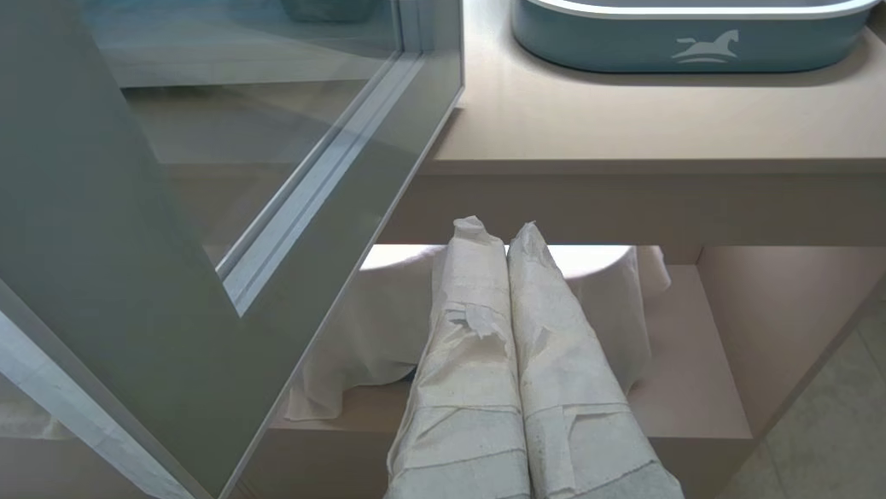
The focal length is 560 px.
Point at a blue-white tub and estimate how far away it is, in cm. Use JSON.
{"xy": [698, 23], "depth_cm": 47.8}
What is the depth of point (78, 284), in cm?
15.8
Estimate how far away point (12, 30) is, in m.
0.13
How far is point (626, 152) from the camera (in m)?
0.44
